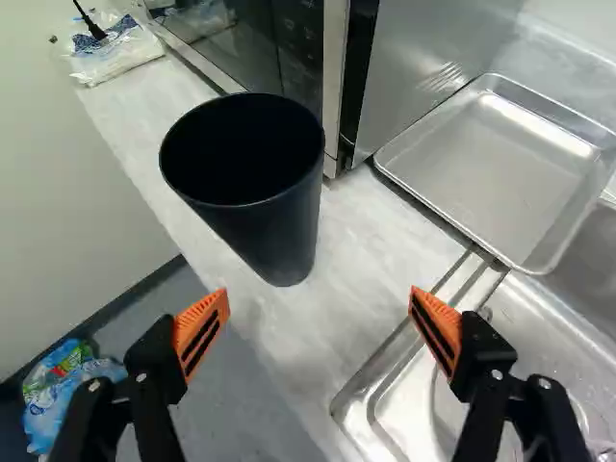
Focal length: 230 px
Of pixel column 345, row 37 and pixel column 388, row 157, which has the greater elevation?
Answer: pixel column 345, row 37
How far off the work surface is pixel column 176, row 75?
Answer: 0.0 inches
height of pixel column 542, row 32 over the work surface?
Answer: 3.0 inches
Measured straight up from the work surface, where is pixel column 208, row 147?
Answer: 5.9 inches
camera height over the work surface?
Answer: 10.3 inches
